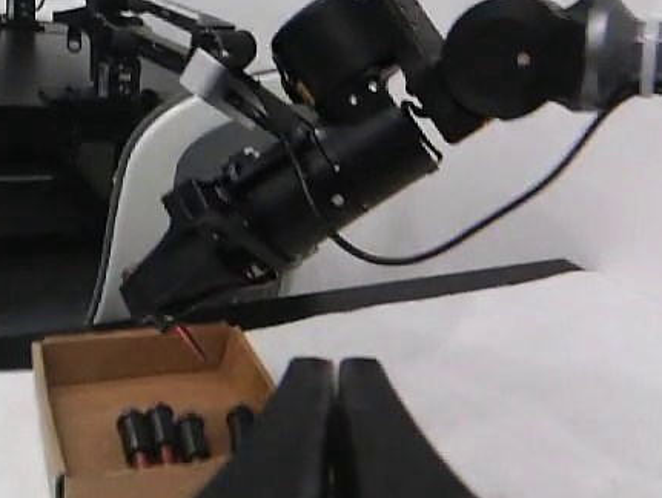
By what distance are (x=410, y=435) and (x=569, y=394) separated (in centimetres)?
63.8

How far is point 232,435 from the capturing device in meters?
0.538

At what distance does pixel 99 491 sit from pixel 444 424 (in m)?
0.276

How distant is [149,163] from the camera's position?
0.588 metres

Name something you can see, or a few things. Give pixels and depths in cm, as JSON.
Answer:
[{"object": "box", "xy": [82, 403], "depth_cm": 56.4}]

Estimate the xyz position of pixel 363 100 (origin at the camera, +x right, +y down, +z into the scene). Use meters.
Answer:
(0.017, -0.079, 0.401)

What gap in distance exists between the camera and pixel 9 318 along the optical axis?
1739 mm

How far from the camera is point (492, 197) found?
1.105m

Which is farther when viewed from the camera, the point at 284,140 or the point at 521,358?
the point at 521,358

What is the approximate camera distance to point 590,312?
0.863 meters

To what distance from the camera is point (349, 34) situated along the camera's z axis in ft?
1.307

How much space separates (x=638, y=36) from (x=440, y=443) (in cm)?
33.8

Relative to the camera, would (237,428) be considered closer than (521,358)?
Yes

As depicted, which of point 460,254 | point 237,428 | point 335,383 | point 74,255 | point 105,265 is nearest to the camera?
point 335,383

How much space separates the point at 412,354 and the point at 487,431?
4.66 inches

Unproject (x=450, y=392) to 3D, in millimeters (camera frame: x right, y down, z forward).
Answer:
(103, 123, 662)

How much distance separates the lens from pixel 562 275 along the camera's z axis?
0.955 meters

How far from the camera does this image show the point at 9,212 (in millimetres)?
2119
